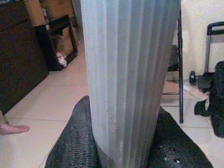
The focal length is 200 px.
In camera coordinates, the spot at x=97, y=153 has a depth of 6.9 cm.
In camera coordinates, the spot at x=111, y=144 has a depth of 6.3 cm.
In camera coordinates, the spot at x=211, y=136 has a depth of 107.9 cm.
In camera coordinates, the spot at x=159, y=146 has a depth of 7.2 cm.
In camera coordinates, the spot at x=93, y=147 has a depth of 6.8 cm.
